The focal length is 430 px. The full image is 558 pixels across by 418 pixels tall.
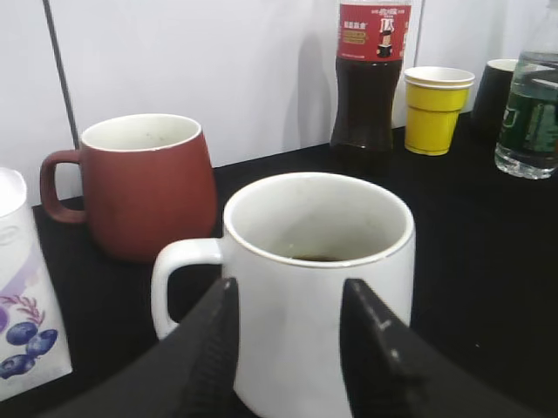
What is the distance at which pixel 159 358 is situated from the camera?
7.5cm

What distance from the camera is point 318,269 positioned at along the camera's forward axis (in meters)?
0.151

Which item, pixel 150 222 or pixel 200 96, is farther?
pixel 200 96

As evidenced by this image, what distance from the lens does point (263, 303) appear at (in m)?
0.161

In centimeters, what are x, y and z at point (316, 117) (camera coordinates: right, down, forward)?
(4.3, -8.7, 48.3)

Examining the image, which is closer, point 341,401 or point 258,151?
point 341,401

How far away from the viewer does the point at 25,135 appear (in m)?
0.348

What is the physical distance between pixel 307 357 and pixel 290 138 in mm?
336

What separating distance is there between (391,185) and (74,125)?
28.5 cm

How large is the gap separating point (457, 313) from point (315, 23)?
316 mm

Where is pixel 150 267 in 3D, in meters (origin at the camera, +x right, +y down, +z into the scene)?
(-0.085, 0.049, 0.285)

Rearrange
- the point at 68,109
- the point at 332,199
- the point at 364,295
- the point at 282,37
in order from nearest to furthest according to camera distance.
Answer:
the point at 364,295 < the point at 332,199 < the point at 68,109 < the point at 282,37

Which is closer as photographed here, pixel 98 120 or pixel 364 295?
pixel 364 295

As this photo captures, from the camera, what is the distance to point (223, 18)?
39.1cm

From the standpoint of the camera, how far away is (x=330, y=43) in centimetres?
45.7

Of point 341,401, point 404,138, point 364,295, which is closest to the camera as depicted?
point 364,295

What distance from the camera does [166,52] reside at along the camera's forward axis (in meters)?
0.378

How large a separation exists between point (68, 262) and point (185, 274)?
0.271 ft

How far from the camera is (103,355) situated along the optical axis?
0.720 ft

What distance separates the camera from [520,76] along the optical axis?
402 mm

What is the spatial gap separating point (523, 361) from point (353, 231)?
0.109 metres

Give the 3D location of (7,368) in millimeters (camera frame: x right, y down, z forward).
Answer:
(-120, 77, 190)

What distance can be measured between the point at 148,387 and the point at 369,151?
364mm
